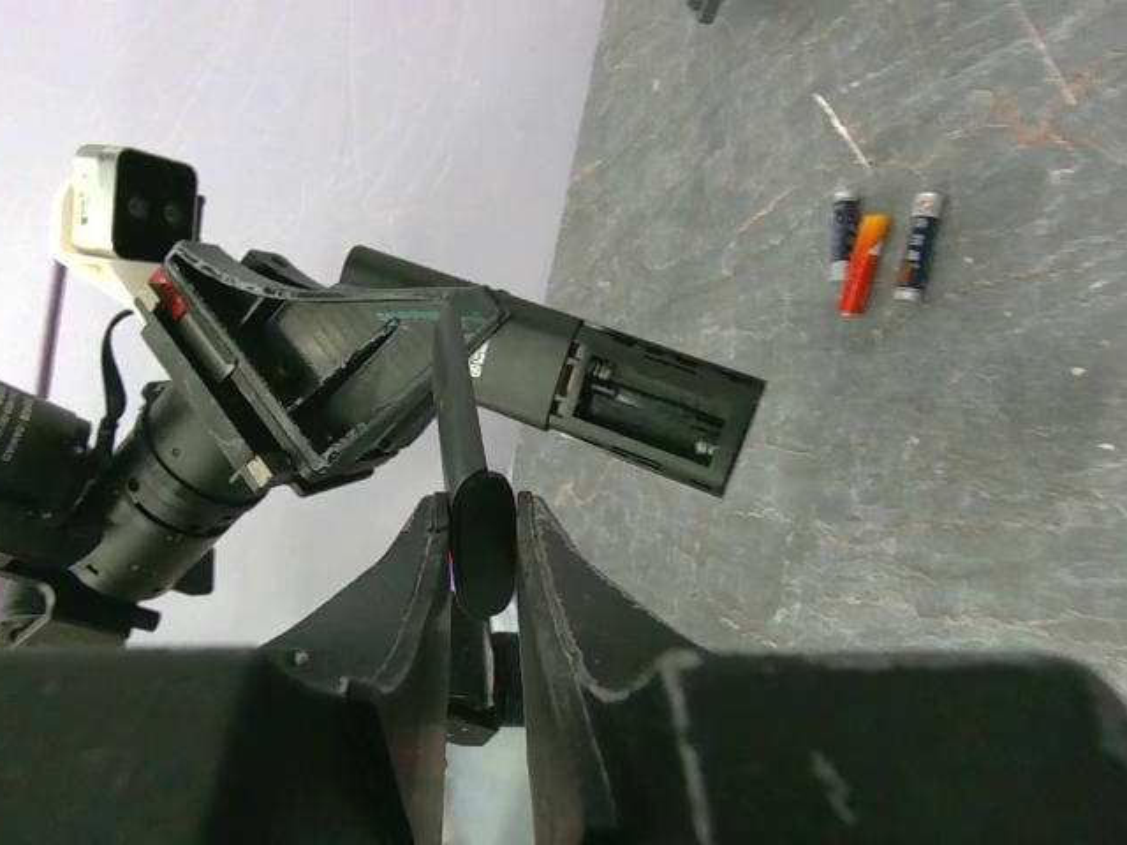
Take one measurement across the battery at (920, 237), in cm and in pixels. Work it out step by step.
Actual size: about 4.2 cm
Opposite edges: (908, 299), (930, 192)
Apparent size = sqrt((930 - 908)^2 + (299 - 192)^2) = 109 px
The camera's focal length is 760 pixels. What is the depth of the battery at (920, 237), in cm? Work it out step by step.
Depth = focal length * actual size / apparent size = 760 * 4.2 / 109 = 29.3 cm
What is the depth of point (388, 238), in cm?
72.3
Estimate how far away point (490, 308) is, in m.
0.247
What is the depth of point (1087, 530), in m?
0.230
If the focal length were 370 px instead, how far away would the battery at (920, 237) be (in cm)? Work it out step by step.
Depth = focal length * actual size / apparent size = 370 * 4.2 / 109 = 14.3 cm
